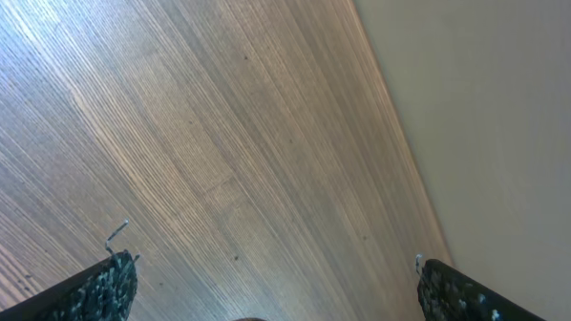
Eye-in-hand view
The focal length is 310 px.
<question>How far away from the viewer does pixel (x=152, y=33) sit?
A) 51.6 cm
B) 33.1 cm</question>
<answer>B</answer>
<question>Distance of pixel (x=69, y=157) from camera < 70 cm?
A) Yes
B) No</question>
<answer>A</answer>
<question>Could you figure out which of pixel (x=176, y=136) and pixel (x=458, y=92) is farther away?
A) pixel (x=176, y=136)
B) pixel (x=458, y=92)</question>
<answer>B</answer>
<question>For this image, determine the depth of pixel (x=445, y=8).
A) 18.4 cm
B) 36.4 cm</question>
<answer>B</answer>
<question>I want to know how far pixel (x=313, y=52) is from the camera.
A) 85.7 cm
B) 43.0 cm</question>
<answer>B</answer>
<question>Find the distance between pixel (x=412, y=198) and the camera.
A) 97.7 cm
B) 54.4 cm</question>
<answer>B</answer>
